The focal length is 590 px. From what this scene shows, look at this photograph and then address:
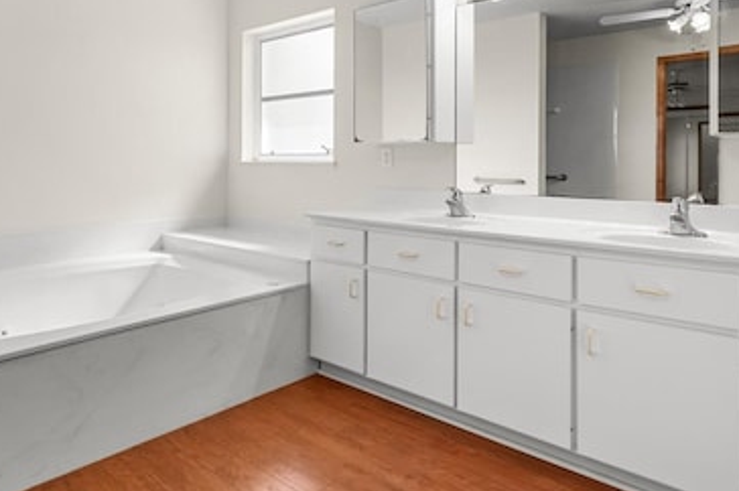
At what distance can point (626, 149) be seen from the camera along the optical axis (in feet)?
7.88

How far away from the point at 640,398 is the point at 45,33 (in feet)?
10.9

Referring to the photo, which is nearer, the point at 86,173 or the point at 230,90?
the point at 86,173

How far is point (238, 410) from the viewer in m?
2.56

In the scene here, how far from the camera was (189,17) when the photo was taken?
3823 mm

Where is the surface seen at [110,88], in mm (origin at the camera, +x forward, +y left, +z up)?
(3452, 1577, 958)

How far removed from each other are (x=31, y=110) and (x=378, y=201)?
1989 millimetres

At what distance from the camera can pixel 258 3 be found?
3.84 m

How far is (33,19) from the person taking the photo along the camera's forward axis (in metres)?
3.06

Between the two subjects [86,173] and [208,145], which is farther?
[208,145]

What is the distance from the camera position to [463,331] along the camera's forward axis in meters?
2.36

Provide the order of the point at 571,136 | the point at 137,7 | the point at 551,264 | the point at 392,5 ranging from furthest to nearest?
1. the point at 137,7
2. the point at 392,5
3. the point at 571,136
4. the point at 551,264

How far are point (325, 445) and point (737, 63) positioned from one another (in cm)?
200

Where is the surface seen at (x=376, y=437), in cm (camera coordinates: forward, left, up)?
(237, -2, -74)

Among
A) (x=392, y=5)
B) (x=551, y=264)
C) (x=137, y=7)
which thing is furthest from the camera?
(x=137, y=7)

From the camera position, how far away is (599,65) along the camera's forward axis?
2.44 meters

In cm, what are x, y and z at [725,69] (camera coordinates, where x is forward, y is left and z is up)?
(214, -124, 62)

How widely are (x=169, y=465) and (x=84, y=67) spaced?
2384 mm

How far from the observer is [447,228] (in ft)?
7.79

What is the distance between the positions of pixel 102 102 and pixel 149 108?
0.31 meters

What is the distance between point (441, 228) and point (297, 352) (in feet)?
3.33

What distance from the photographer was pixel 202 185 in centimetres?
405
